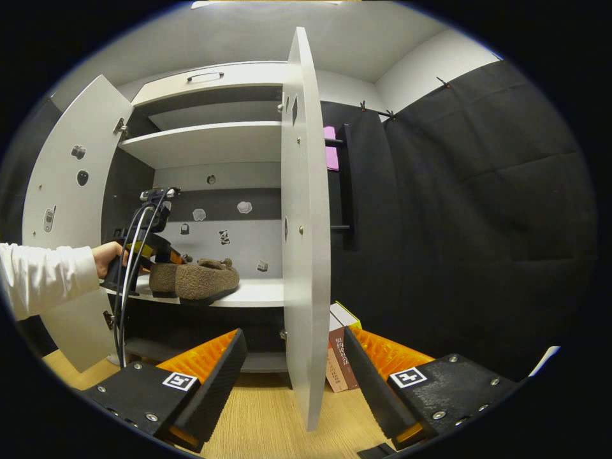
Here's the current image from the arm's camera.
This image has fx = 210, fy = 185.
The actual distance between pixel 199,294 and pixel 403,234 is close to 947 mm.
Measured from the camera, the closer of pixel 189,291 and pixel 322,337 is pixel 322,337.
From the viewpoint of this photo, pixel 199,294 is 317 mm away.
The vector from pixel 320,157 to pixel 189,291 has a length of 331 mm.
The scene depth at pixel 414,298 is 822 mm.
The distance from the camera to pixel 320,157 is 150 mm.
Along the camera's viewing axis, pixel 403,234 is 954 mm out.
